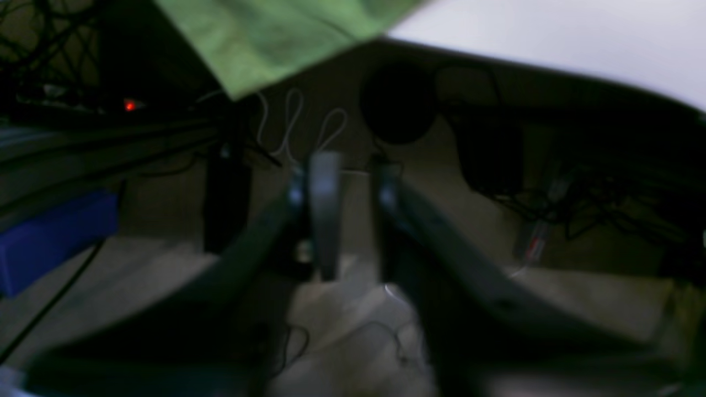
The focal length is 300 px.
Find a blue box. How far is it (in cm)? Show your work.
Location: (50, 237)
Edges: (39, 214), (68, 258)
Span in the image = √((68 − 39)² + (258 − 214)²) = 53 px
Real span ≈ 4.1 cm
Distance from the camera = focal length × real span ÷ span in the image = 300 × 4.1 ÷ 53 = 23.2 cm
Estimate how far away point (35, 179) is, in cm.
21.7
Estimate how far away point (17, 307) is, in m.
0.921
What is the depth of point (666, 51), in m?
0.167
